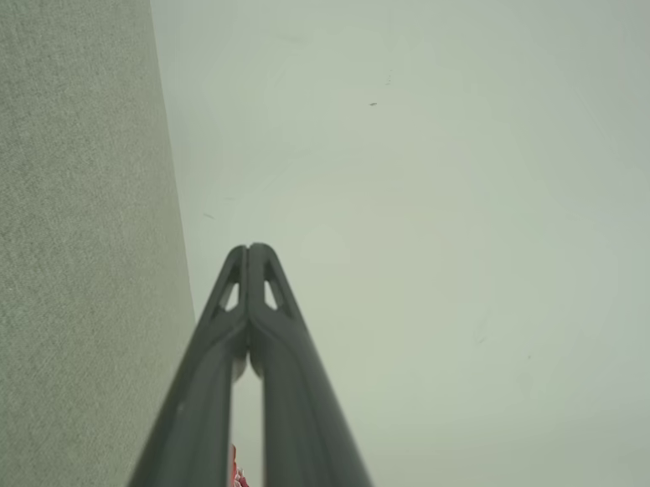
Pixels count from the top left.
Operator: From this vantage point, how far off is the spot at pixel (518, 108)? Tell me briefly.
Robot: I'd estimate 18.2 inches.
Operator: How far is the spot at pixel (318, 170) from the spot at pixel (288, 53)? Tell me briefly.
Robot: Straight line: 5.0 inches.
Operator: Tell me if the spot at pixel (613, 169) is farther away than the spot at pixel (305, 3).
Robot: yes
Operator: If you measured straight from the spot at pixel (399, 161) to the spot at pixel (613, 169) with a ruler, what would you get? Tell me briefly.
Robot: Just about 9.3 inches.
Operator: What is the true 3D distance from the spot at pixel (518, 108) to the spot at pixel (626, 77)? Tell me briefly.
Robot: Roughly 4.7 inches.
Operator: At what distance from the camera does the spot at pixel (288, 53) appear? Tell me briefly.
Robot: Roughly 16.7 inches.
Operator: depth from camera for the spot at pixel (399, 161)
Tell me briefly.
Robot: Somewhere near 18.6 inches.
